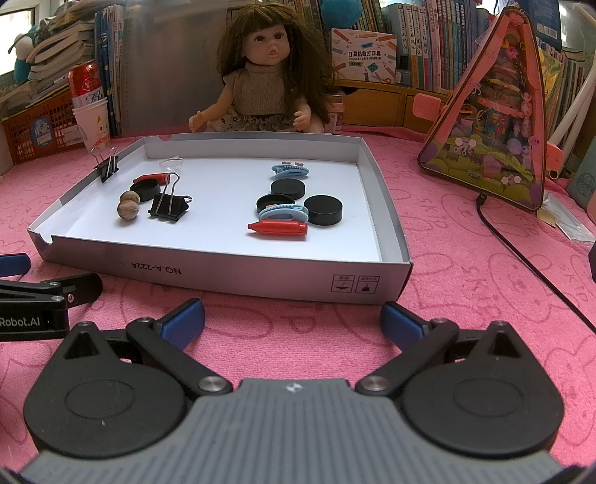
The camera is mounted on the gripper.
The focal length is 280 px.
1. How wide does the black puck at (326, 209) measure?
The black puck at (326, 209): about 1.1 inches.
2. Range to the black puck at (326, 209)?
Depth: 8.9 inches.
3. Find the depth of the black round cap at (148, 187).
It's roughly 10.2 inches from the lens.
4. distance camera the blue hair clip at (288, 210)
8.5 inches.
